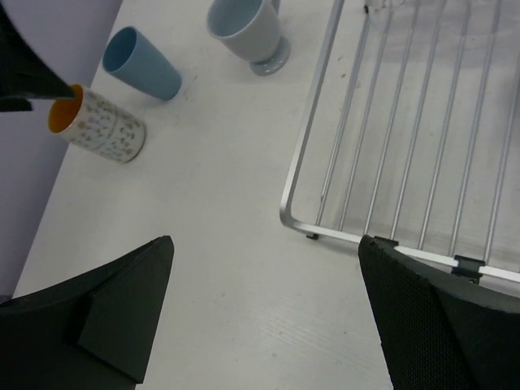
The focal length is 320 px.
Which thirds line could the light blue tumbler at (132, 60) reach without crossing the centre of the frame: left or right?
left
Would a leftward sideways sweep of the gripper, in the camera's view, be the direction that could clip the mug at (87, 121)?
yes
